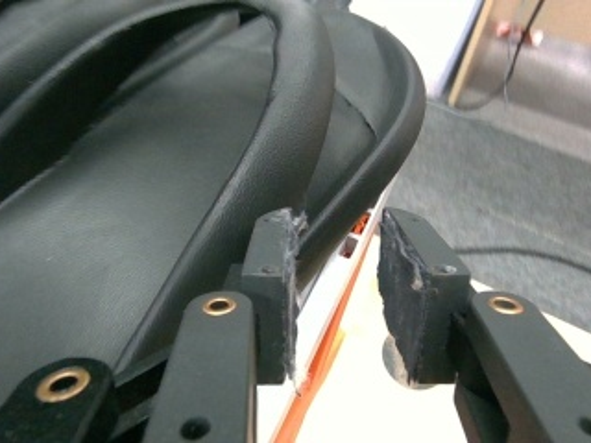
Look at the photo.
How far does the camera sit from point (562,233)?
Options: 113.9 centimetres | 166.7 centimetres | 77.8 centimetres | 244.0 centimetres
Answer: 113.9 centimetres
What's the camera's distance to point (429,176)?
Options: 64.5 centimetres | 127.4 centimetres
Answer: 127.4 centimetres
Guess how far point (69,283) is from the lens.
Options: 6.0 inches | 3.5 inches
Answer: 6.0 inches
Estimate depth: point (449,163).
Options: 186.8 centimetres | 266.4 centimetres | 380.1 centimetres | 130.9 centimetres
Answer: 130.9 centimetres
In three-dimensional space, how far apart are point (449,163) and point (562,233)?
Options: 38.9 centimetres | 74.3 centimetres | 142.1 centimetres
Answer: 38.9 centimetres
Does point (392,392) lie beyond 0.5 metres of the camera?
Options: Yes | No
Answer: No
